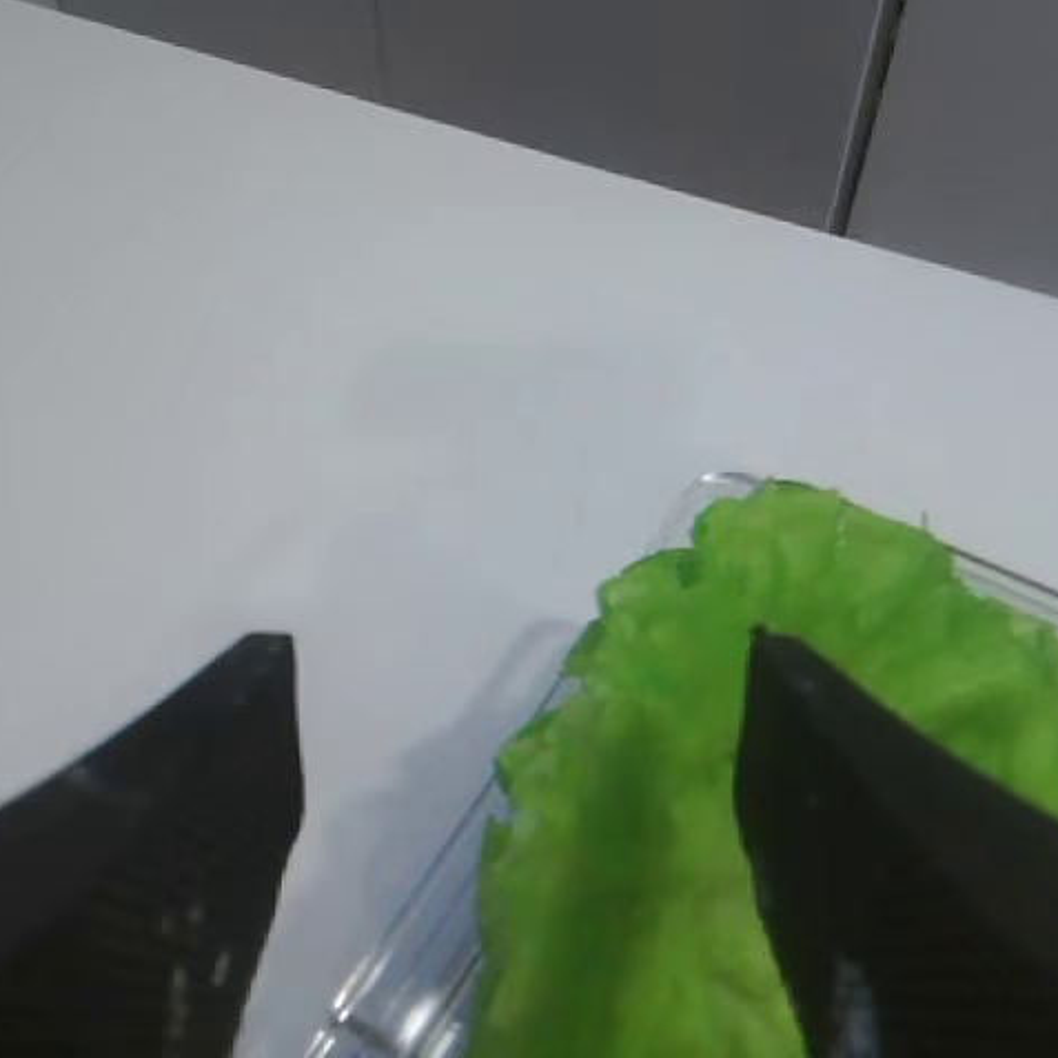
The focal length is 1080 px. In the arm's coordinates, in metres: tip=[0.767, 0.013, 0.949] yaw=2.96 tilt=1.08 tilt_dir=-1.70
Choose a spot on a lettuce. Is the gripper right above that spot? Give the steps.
Lettuce: pixel (622, 934)
Going straight down, the gripper lands at: (528, 770)
Error right in the image: about 0.011 m
Error up in the image: about -0.013 m
Image right, in the arm's axes = (cos(yaw), sin(yaw)) = (cos(2.96), sin(2.96)) = (-0.984, 0.181)
Image up, in the arm's axes = (-sin(yaw), cos(yaw)) = (-0.181, -0.984)
Move = error right * image right + error up * image up = 0.011 * (-0.984, 0.181) + (-0.013) * (-0.181, -0.984) = (-0.008, 0.015) m
New position = tip + move = (0.767, 0.013) + (-0.008, 0.015) = (0.759, 0.028) m
Length of the move = sqrt((-0.008)^2 + 0.015^2) = 0.017 m
Lined up (within 0.02 m)? 0.017 < 0.02, so yes
